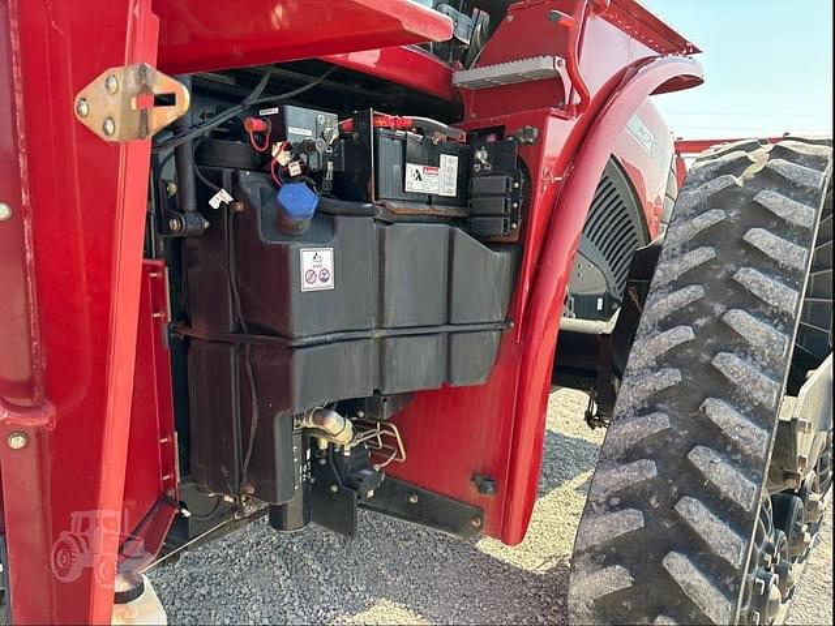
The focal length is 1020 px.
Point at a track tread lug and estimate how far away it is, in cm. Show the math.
Pixel: (724, 476)
Edge pixels: (693, 449), (756, 504)
Apparent size = sqrt((756 - 693)^2 + (504 - 449)^2) = 84 px
Real size ≈ 16.7 cm
Depth = focal length * real size / apparent size = 1020 * 16.7 / 84 = 202.8 cm
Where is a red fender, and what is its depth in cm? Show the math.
Pixel: (560, 275)
Edge pixels: (501, 537), (638, 64)
Apparent size = sqrt((638 - 501)^2 + (537 - 64)^2) = 492 px
Real size ≈ 115.1 cm
Depth = focal length * real size / apparent size = 1020 * 115.1 / 492 = 238.6 cm
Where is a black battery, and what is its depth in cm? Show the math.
Pixel: (402, 170)
Edge pixels: (333, 154), (469, 185)
Apparent size = sqrt((469 - 333)^2 + (185 - 154)^2) = 139 px
Real size ≈ 30.1 cm
Depth = focal length * real size / apparent size = 1020 * 30.1 / 139 = 220.9 cm
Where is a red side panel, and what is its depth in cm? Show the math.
Pixel: (150, 420)
Edge pixels: (148, 553), (155, 261)
Apparent size = sqrt((155 - 148)^2 + (553 - 261)^2) = 292 px
Real size ≈ 61.3 cm
Depth = focal length * real size / apparent size = 1020 * 61.3 / 292 = 214.1 cm
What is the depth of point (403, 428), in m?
2.558
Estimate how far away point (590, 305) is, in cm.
307.0
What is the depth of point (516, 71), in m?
2.348
